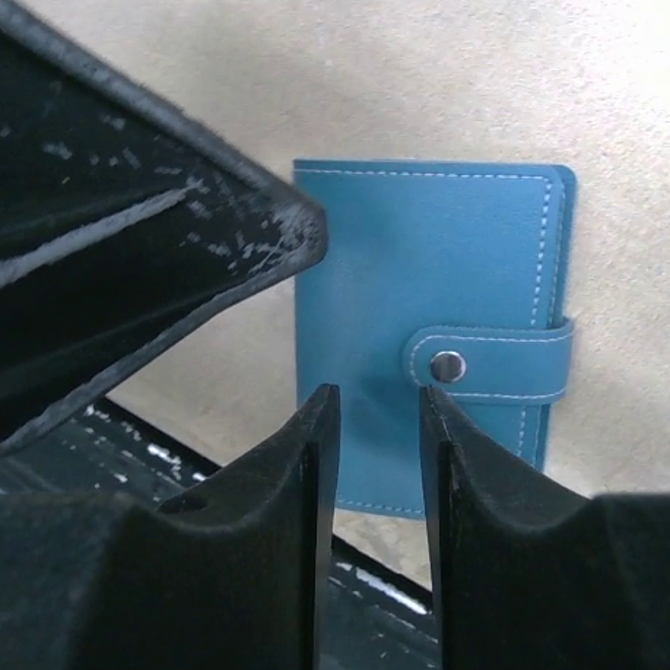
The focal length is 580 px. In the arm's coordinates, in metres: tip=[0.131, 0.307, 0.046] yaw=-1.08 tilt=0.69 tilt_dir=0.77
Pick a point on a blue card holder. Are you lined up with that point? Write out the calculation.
Blue card holder: pixel (437, 288)
Spot straight below the gripper: (389, 382)
Error right in the picture ~ 0.012 m
Error up in the picture ~ 0.027 m
Picture right, in the arm's axes = (cos(yaw), sin(yaw)) = (cos(-1.08), sin(-1.08)) = (0.471, -0.882)
Picture up, in the arm's axes = (-sin(yaw), cos(yaw)) = (0.882, 0.471)
Move = error right * picture right + error up * picture up = 0.012 * (0.471, -0.882) + 0.027 * (0.882, 0.471) = (0.029, 0.002) m
Goal = tip + move = (0.131, 0.307) + (0.029, 0.002) = (0.160, 0.309) m
Length of the move = sqrt(0.029**2 + 0.002**2) = 0.029 m
Lined up (within 0.02 m)? 0.029 >= 0.02, so no
